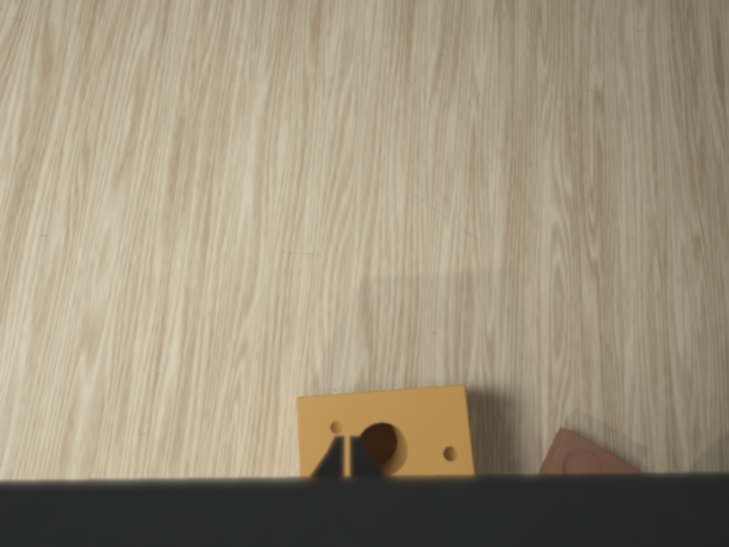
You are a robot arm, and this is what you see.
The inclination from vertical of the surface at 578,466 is 90°.
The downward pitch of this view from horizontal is 77°.
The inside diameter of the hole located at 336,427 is 0.7 cm.
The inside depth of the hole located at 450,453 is 0.7 cm.
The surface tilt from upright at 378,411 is 90°.
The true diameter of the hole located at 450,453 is 0.8 cm.
